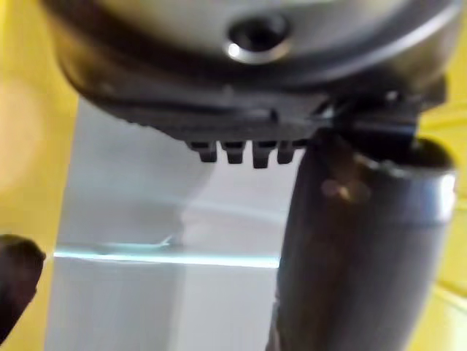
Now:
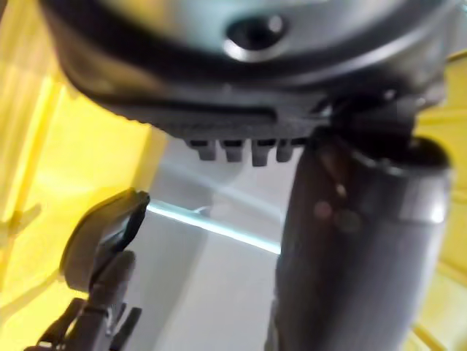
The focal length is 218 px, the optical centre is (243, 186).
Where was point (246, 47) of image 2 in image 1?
moved
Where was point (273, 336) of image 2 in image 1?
on the gripper
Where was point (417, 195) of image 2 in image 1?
moved
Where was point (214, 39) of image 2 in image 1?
moved
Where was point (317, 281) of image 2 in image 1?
on the gripper
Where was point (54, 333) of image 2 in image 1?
out of view
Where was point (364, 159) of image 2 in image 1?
on the gripper
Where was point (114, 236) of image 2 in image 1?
out of view
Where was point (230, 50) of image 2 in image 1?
moved
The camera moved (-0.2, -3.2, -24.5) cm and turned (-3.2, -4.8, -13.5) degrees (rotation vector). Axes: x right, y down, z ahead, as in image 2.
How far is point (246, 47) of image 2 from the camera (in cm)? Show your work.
Same point in image 1: it moved, so can't triangulate
Estimated depth ≈ 4.3 cm
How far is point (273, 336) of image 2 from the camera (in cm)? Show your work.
Same point in image 1: it moves with the camera, so can't triangulate
Estimated depth ≈ 7.7 cm
